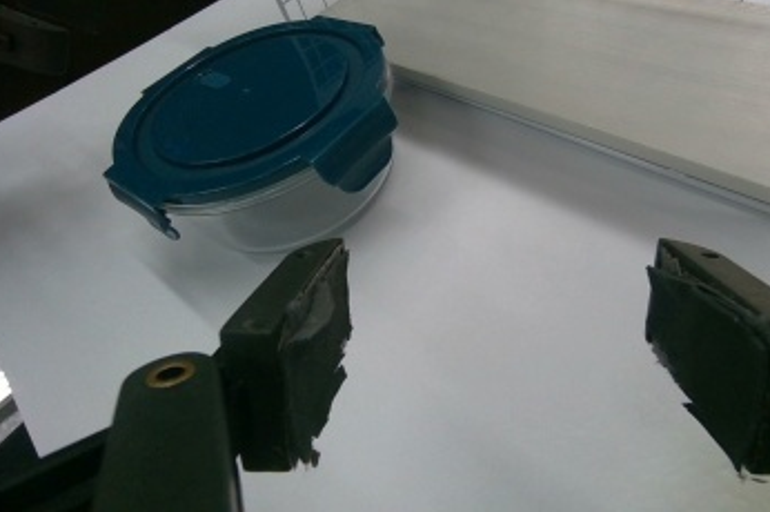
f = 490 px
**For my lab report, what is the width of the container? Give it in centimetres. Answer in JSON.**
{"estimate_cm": 14.2}

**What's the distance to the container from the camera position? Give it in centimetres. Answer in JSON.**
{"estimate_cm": 23.8}

